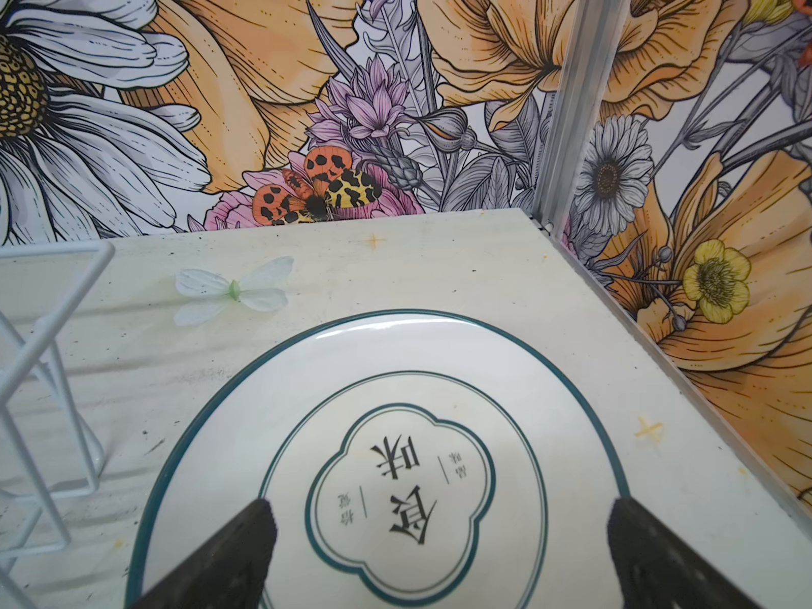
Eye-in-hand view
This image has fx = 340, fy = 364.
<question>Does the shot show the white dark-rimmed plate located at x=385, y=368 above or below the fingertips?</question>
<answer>above</answer>
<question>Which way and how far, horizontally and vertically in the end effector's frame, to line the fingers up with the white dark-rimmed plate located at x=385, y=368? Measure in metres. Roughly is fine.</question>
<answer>0.03 m left, 0.03 m down</answer>
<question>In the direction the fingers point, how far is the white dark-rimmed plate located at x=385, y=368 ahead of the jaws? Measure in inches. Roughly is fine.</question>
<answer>approx. 5 in</answer>
